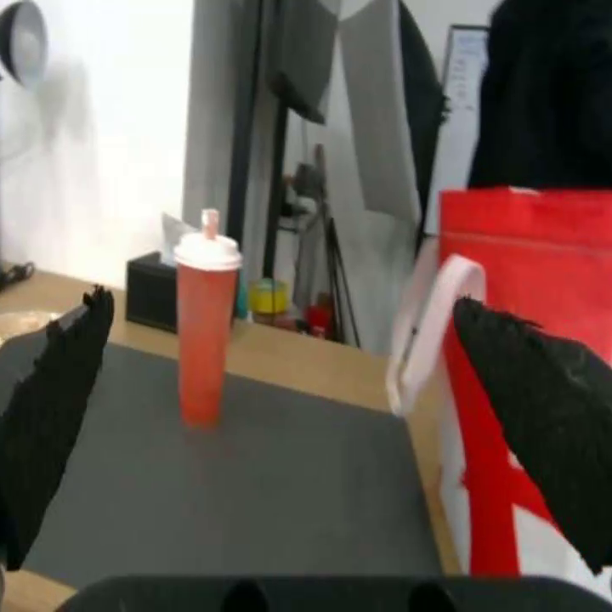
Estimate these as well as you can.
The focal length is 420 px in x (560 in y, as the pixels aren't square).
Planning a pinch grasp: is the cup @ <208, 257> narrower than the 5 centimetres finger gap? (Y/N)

N

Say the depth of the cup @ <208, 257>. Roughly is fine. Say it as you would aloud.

Fifty centimetres

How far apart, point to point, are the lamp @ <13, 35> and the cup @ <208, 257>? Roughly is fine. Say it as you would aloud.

Sixty centimetres

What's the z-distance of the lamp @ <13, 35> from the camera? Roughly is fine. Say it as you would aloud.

Seventy-eight centimetres

